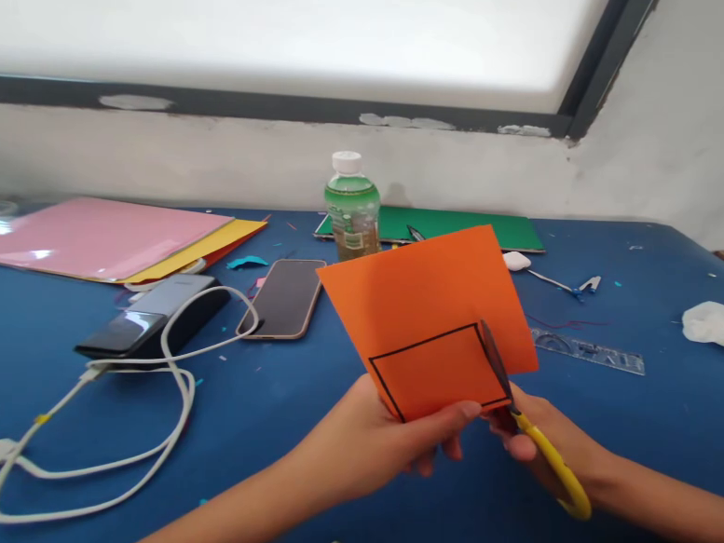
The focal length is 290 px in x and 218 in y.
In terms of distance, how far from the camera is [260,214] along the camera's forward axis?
0.627 meters

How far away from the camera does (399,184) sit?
59.1 centimetres

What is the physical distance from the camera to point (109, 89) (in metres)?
0.512

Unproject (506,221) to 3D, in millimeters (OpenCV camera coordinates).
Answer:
(294, -138, 549)

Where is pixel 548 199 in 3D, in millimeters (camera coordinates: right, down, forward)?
(400, -206, 556)

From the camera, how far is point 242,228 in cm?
57.1

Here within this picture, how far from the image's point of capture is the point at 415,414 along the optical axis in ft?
0.591

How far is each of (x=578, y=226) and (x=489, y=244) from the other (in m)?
0.550

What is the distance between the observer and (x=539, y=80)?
409 millimetres

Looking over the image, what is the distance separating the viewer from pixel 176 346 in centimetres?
37.3

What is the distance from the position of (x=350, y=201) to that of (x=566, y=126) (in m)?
0.442

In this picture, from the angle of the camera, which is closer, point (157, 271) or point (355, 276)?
point (355, 276)

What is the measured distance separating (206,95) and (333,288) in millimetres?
539

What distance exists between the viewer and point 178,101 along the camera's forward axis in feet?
1.683

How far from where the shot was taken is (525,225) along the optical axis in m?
0.538

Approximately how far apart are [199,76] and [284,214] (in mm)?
281

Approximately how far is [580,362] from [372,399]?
28.6 cm

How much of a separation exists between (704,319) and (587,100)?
1.574 feet

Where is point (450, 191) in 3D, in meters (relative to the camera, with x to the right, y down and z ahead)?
(0.183, -0.221, 0.580)
